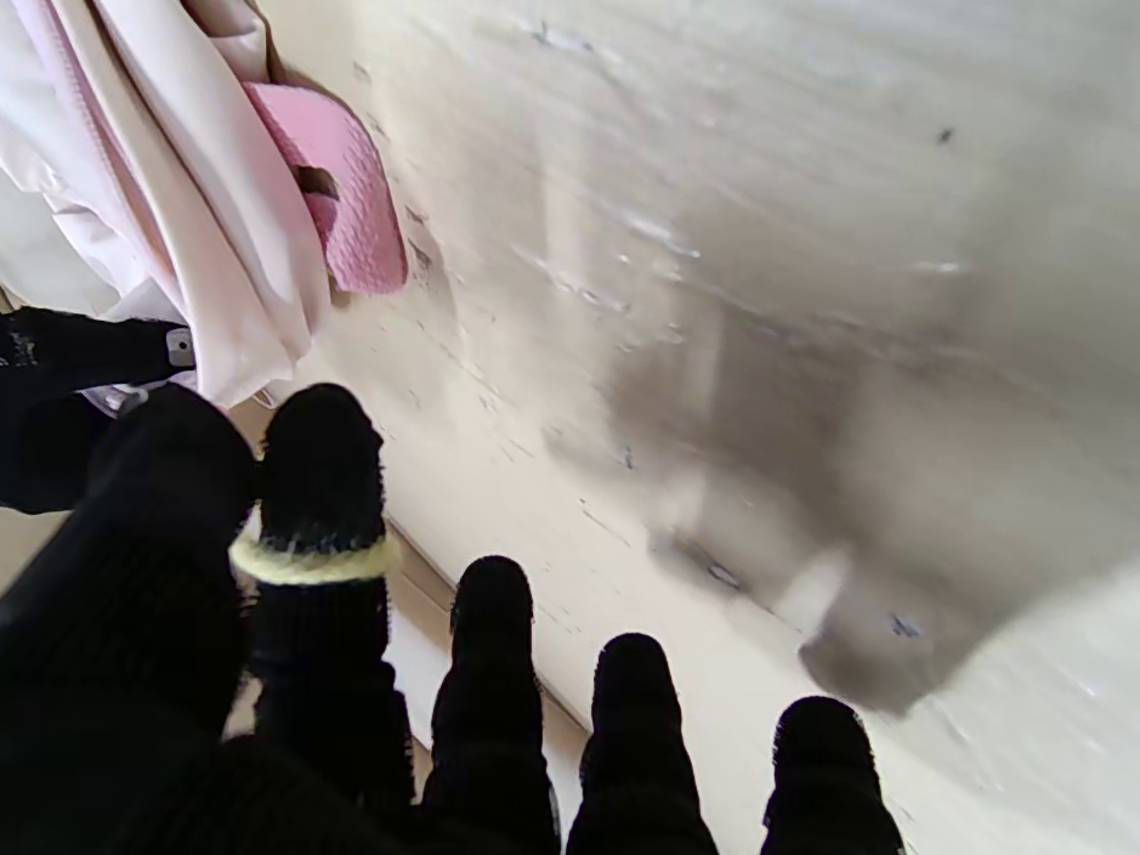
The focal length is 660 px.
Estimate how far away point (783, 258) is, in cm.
9.1
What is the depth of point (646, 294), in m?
0.12
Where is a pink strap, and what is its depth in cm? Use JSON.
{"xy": [321, 136], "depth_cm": 17.6}
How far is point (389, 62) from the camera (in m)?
0.14
